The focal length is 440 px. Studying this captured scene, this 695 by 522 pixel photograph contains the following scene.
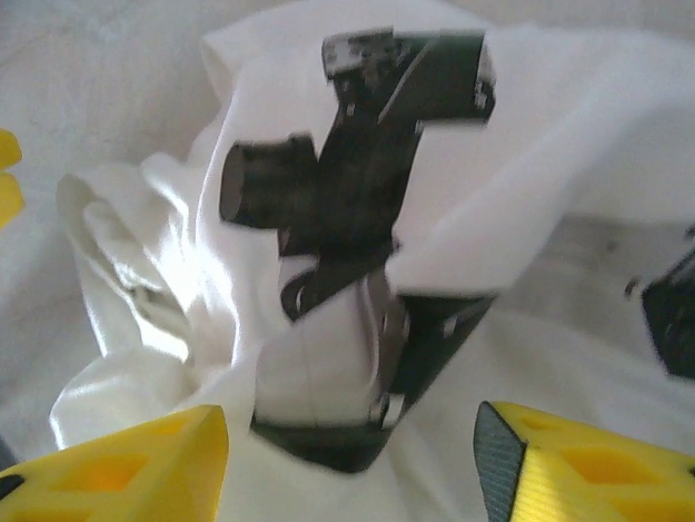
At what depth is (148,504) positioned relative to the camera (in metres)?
0.06

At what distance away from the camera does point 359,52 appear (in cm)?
16.0

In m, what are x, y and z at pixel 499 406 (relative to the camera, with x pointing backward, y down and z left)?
(-0.086, 0.029, -0.030)

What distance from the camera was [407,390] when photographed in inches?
4.46

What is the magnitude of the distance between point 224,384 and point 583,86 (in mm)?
133

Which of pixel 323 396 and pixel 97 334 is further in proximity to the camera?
pixel 97 334

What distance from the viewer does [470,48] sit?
14.5cm

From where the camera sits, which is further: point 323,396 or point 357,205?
point 357,205

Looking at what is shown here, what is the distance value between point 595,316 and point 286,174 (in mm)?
118

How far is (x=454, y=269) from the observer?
108mm

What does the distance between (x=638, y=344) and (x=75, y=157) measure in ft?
1.21

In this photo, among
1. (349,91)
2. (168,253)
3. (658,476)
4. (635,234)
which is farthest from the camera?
(168,253)

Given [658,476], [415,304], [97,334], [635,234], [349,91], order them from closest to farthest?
[658,476] → [415,304] → [635,234] → [349,91] → [97,334]

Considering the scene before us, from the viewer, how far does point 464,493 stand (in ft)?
0.55

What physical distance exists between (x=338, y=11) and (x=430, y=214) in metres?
0.14

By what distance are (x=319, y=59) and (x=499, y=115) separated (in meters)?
0.07

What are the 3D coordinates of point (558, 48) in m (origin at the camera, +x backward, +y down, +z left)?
(-0.139, -0.068, -0.067)

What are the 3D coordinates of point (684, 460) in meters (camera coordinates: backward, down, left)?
(-0.066, 0.030, -0.051)

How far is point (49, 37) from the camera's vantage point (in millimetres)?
370

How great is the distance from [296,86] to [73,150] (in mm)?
245

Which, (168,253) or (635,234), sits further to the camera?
(168,253)

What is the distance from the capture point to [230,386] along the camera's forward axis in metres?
0.11

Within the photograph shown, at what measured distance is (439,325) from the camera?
0.11 m
